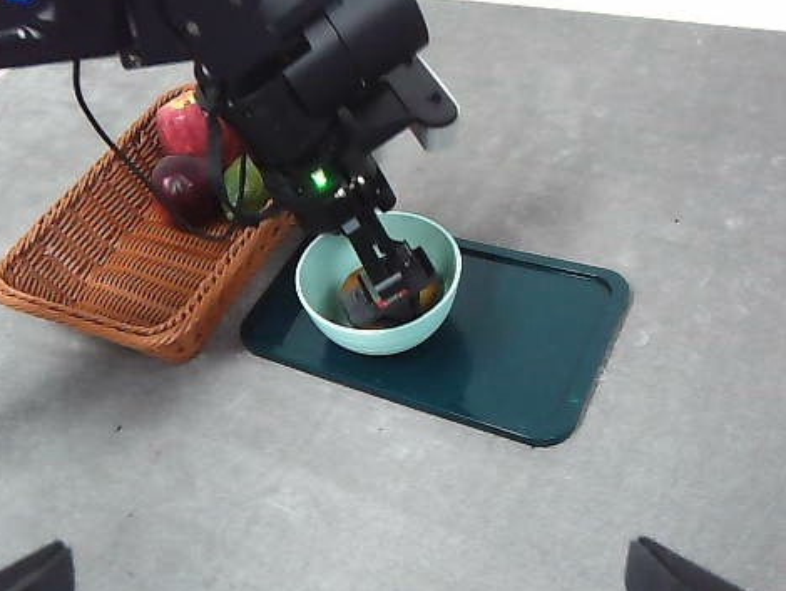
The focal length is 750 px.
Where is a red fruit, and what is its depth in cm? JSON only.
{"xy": [181, 176], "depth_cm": 62.9}
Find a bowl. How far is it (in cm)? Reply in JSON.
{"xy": [330, 258], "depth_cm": 56.5}
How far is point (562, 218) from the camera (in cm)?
62.1
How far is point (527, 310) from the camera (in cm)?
56.4
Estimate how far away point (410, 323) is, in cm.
50.2
